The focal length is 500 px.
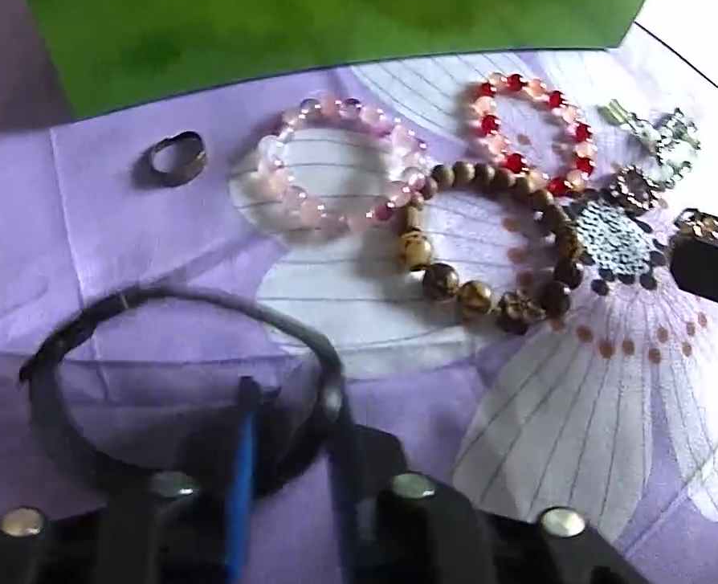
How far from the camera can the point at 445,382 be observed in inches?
5.50

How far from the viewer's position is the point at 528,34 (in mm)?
199

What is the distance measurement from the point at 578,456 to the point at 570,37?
193mm

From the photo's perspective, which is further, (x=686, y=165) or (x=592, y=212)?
(x=686, y=165)

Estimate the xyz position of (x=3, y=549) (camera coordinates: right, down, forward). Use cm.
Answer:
(-5.3, 4.2, 5.4)

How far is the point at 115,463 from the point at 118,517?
0.055 m

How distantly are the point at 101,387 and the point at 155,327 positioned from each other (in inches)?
0.93

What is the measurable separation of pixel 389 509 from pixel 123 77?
0.158 m

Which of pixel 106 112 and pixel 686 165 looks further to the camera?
pixel 686 165

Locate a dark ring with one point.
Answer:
(177, 157)

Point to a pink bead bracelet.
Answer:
[337, 169]

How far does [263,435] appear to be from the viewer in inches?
4.91

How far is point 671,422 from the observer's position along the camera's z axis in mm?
147

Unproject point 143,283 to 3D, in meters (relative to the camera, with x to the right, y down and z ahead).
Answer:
(-0.063, -0.002, 0.136)

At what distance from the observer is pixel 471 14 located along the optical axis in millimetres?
177

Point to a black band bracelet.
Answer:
(161, 382)

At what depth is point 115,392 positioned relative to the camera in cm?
12.2

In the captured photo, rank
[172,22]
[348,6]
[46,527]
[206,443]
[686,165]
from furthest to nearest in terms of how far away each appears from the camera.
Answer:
[686,165]
[348,6]
[172,22]
[206,443]
[46,527]

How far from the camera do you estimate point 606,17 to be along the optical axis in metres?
0.199

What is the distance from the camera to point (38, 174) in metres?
0.143
